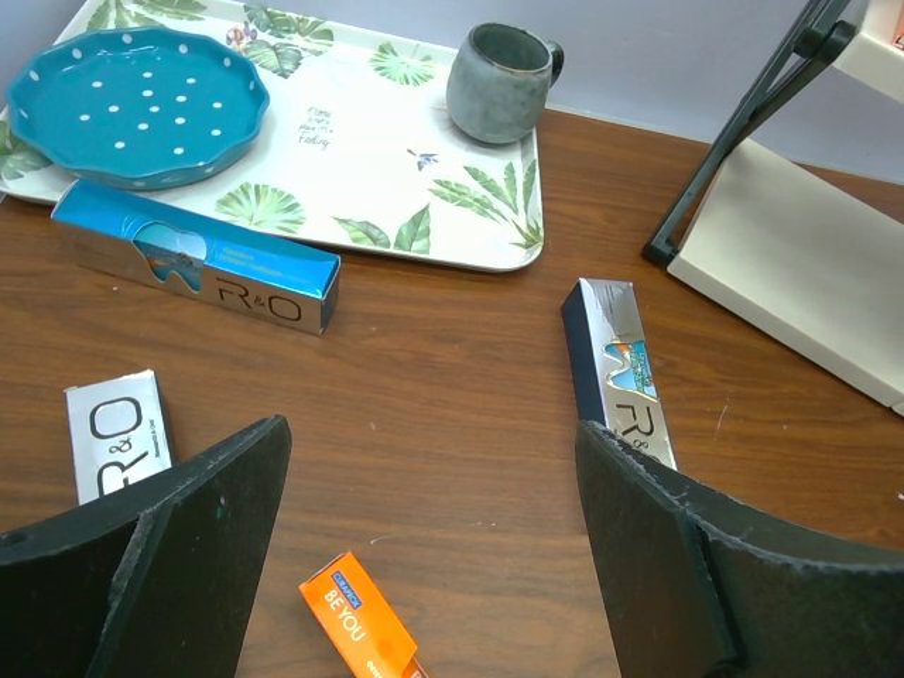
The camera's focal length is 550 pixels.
Where, left or right, would the shelf board at (870, 60) be in a top-bottom flipped copy of the picture?
(A) left
(B) right
Answer: (B)
Suppose two grippers wait at opposite side edges of the image. Which one, right or left, has the longer reach to the shelf board at (870, 60)?
(A) left
(B) right
Answer: (A)
Which side of the image, left or right, is nearer to the light blue box at (130, 236)?
(A) right
(B) left
Answer: (B)
